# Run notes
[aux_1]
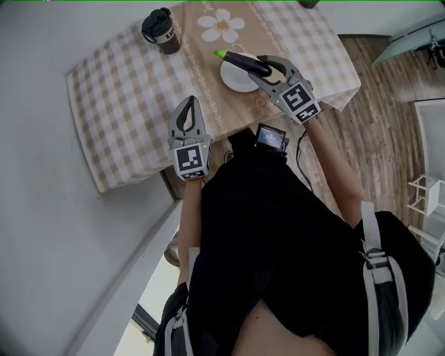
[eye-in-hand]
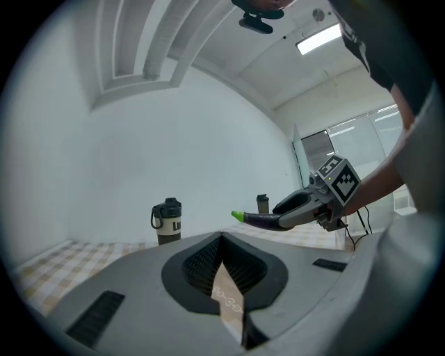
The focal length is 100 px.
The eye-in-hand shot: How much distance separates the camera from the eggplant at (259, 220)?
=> About 211 millimetres
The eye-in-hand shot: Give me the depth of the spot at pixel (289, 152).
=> About 2088 millimetres
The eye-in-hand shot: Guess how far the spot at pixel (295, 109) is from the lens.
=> About 2279 millimetres
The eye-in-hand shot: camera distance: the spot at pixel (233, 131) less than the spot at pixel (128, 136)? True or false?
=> False
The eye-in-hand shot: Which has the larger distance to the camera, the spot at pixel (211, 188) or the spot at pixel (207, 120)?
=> The spot at pixel (207, 120)
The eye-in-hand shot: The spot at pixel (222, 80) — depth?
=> About 1401 millimetres
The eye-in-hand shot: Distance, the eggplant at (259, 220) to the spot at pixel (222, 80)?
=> About 2118 millimetres
